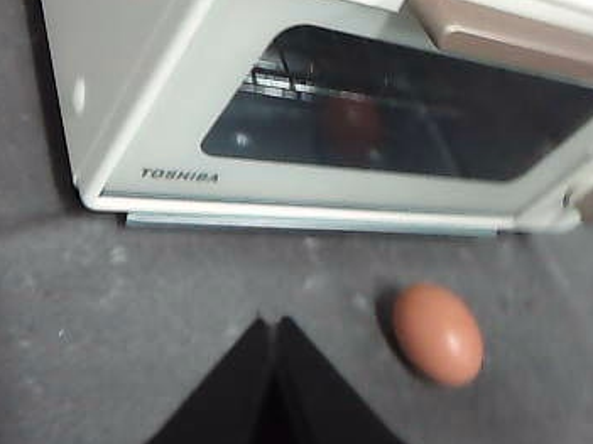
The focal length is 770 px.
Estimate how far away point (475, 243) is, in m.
0.536
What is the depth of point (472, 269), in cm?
51.6
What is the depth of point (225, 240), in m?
0.423
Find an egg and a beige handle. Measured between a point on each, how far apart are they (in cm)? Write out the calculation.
Egg: at (436, 330), depth ≈ 41.9 cm
Beige handle: at (462, 27), depth ≈ 28.9 cm
Difference across the image ≈ 14.5 cm
Depth difference = 41.9 - 28.9 = 13.0 cm
Distance = sqrt(difference across the image^2 + depth difference^2) = sqrt(14.5^2 + 13.0^2) = 19.5 cm
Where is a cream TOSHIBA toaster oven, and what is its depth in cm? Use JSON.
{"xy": [347, 0], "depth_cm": 29.2}
